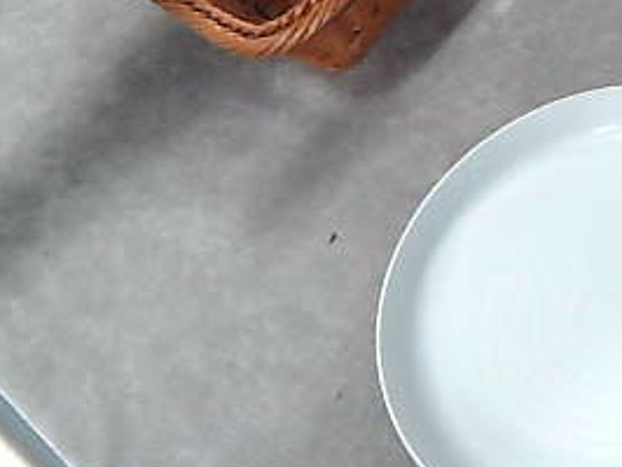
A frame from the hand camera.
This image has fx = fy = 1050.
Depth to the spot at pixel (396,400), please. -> 40.3 cm or so.
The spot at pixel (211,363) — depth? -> Roughly 47.9 cm from the viewpoint.
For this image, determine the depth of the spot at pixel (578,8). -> 47.0 cm, roughly.
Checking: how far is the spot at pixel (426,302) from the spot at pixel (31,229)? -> They're about 25.1 cm apart.
